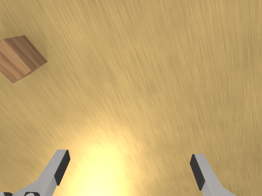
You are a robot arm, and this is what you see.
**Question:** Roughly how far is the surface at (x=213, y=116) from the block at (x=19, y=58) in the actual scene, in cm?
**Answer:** about 19.4 cm

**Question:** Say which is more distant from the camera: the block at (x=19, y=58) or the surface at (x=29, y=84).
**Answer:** the surface at (x=29, y=84)

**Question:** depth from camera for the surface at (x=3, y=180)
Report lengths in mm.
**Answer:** about 243 mm

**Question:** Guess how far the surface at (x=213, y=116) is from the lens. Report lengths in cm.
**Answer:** about 17.5 cm

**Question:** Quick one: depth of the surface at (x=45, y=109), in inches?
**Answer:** about 7.0 in

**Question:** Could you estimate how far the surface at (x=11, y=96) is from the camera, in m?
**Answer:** about 0.172 m

